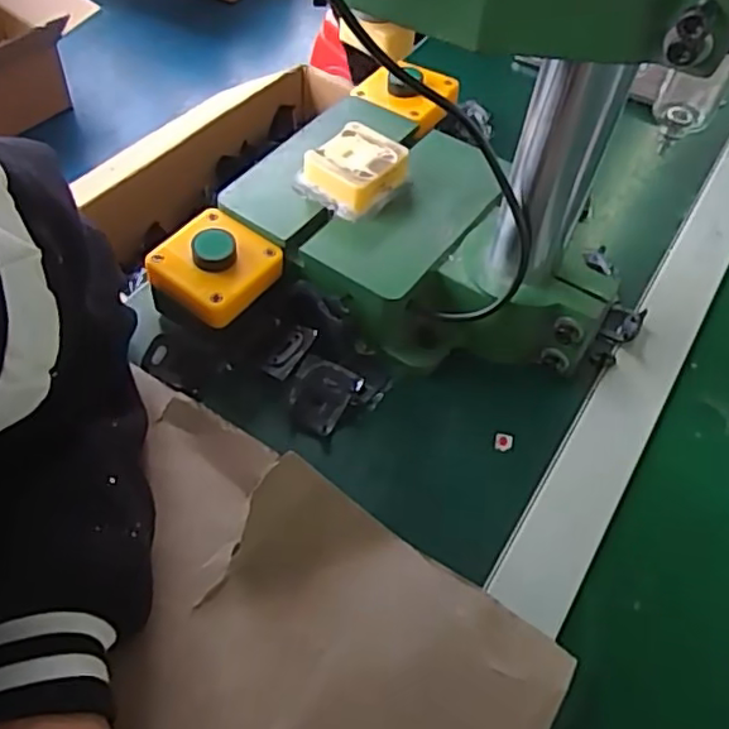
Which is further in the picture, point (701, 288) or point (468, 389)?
point (701, 288)

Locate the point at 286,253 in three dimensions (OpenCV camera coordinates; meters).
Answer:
(-0.052, -0.074, 0.469)

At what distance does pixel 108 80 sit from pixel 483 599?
78.01 inches

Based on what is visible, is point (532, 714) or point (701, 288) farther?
point (701, 288)

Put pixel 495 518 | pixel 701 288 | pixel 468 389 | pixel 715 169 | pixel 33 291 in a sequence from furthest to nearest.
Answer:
pixel 715 169
pixel 701 288
pixel 468 389
pixel 495 518
pixel 33 291

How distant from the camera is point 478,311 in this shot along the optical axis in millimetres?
445

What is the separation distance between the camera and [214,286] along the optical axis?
442 millimetres

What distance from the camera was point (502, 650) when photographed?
36.8cm

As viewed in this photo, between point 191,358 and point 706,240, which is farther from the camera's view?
point 706,240

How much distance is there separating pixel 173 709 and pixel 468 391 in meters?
0.249

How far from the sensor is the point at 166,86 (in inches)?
76.41

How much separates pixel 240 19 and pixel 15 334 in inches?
83.07

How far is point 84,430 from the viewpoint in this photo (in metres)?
0.340

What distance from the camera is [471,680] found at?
35.9cm

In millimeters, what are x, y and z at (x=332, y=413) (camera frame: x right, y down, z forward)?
(-20, 30, 449)

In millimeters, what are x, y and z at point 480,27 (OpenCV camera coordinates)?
(51, -147, 305)

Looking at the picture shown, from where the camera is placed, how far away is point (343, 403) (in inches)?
17.68

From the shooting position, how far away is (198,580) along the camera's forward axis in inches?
14.98

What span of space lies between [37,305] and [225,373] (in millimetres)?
231

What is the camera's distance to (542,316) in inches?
17.65

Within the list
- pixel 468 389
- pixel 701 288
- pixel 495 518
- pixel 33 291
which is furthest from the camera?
pixel 701 288

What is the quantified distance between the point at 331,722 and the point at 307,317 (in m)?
0.227

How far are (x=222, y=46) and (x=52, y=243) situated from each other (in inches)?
78.47
